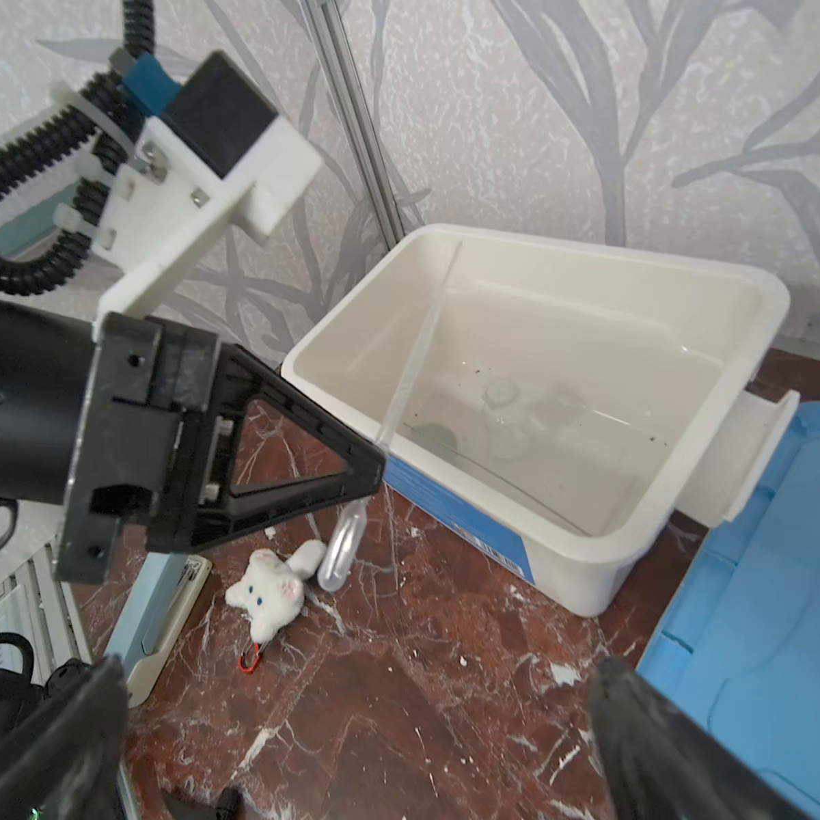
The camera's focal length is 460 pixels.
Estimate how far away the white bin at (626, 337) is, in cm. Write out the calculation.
Real span ≈ 36.1 cm
Edges: (395, 247), (746, 499)
Apparent span = √((746 − 395)² + (499 − 247)²) = 432 px
Depth = focal length × real span / apparent span = 460 × 36.1 / 432 = 38.4 cm
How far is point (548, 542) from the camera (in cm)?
25.5
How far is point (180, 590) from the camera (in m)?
0.529
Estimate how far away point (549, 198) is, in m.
0.587
